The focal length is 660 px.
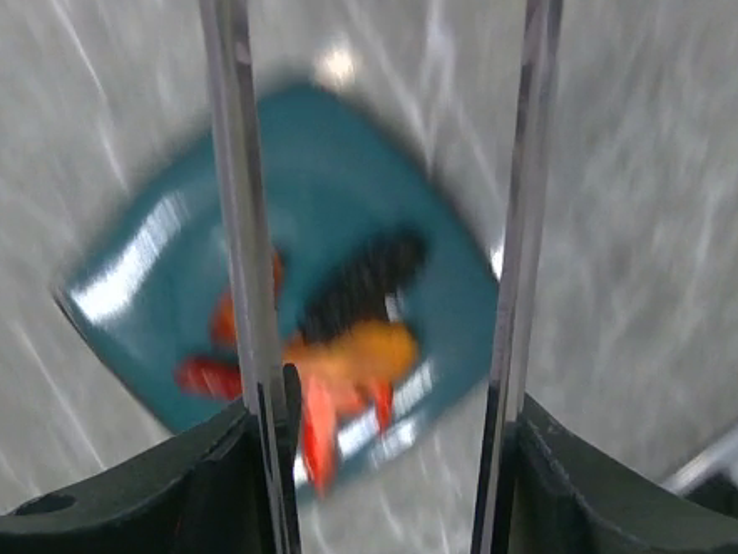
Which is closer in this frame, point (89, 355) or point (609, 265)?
point (609, 265)

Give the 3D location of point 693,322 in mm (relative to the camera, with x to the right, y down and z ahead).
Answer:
(174, 24, 337)

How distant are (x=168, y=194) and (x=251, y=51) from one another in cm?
7.8

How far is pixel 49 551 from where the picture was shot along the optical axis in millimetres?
52

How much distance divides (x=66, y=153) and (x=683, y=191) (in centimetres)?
30.8

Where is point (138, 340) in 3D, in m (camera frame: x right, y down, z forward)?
(-0.117, 0.033, 0.341)

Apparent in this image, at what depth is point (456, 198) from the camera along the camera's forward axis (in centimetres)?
32.9

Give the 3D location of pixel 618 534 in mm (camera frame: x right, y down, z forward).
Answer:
(24, 25, 61)

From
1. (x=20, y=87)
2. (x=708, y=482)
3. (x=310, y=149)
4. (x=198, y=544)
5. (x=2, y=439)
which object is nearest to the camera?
(x=198, y=544)

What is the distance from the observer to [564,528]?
0.233ft

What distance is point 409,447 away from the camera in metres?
0.36

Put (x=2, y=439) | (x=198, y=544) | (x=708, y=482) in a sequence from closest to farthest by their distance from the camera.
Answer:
(x=198, y=544) < (x=708, y=482) < (x=2, y=439)

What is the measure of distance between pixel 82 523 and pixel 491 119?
0.935 feet

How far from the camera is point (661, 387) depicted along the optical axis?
0.35 m

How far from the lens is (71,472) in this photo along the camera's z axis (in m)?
0.38

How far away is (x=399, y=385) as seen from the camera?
1.102 feet

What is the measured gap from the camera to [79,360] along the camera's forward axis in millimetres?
364

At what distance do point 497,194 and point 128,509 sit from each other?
10.93 inches

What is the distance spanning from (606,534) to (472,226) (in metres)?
0.28

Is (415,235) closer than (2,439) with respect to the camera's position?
Yes

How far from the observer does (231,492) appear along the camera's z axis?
0.321 ft

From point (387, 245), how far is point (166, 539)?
0.25 m

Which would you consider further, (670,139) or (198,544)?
(670,139)
